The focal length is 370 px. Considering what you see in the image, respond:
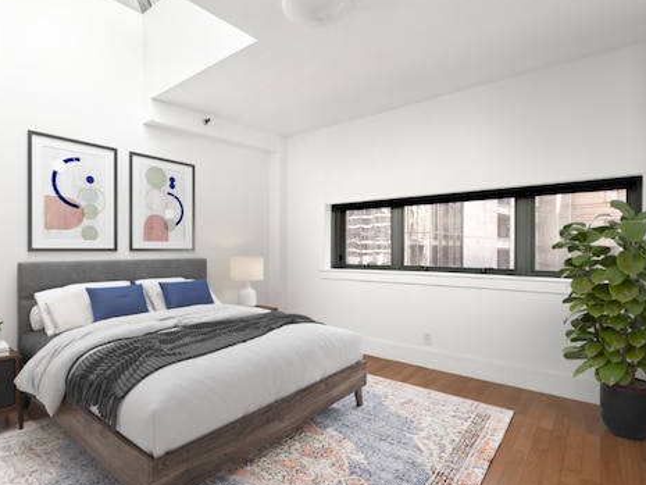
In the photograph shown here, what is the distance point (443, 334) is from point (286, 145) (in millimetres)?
3080

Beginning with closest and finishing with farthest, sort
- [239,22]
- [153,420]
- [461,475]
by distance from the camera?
[153,420] < [461,475] < [239,22]

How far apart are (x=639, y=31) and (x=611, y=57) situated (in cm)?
24

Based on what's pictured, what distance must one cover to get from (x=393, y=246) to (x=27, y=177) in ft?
11.4

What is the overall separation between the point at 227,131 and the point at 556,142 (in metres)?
3.26

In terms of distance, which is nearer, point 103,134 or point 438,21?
point 438,21

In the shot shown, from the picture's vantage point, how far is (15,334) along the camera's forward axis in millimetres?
2779

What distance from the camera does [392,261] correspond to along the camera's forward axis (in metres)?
4.25

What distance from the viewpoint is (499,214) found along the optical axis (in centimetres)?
359

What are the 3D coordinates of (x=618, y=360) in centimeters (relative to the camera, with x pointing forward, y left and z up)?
(238, -183, -74)

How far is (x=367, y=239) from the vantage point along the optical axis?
4.51m

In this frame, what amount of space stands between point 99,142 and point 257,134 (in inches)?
73.4

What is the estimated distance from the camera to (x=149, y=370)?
5.63 ft

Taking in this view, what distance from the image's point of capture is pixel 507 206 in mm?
3553

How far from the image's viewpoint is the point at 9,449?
2047 mm

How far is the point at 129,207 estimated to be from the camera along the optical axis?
3520 mm

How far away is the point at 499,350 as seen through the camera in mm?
3325

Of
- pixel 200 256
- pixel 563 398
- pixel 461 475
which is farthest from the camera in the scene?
pixel 200 256

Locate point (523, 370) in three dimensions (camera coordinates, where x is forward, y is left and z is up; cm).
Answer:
(320, -168, -109)

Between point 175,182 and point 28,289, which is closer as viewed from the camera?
point 28,289

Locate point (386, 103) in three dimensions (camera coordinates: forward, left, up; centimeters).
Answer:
(387, -64, 141)

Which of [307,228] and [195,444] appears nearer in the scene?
[195,444]

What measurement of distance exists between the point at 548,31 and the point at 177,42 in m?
2.93
